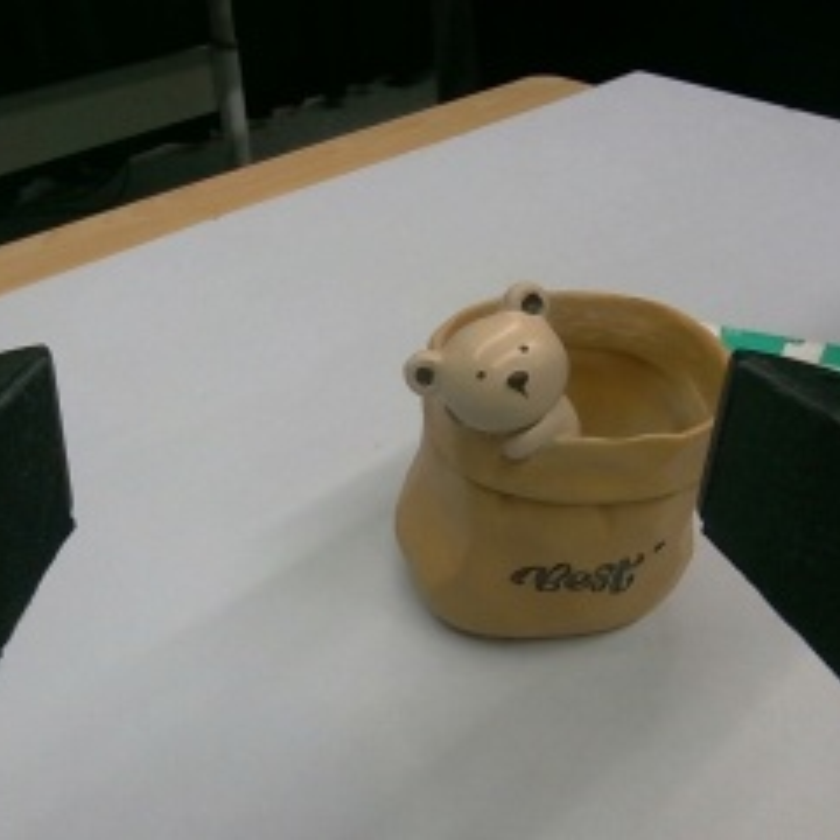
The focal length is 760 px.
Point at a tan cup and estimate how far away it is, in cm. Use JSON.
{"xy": [547, 540], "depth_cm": 18.9}
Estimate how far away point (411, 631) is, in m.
0.227
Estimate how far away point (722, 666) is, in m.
0.213
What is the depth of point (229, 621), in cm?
23.2
